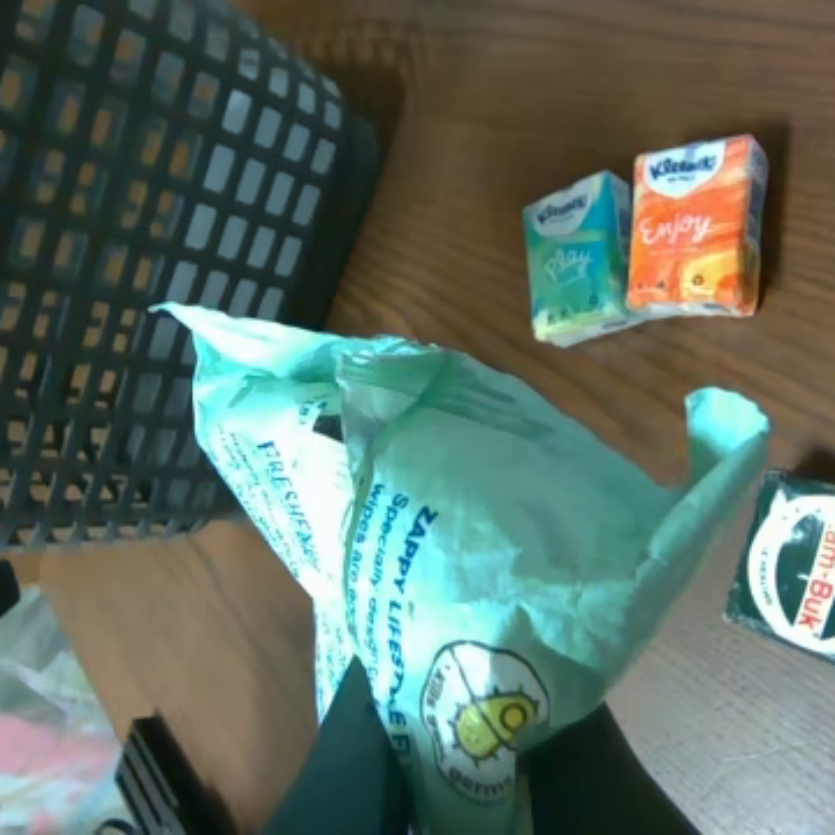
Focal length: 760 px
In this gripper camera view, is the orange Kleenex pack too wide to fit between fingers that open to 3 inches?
No
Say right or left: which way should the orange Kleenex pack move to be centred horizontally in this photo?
left
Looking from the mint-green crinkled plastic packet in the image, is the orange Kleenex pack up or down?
up
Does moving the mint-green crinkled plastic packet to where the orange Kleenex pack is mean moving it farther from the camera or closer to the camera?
farther
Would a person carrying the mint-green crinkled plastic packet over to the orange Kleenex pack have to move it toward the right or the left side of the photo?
right
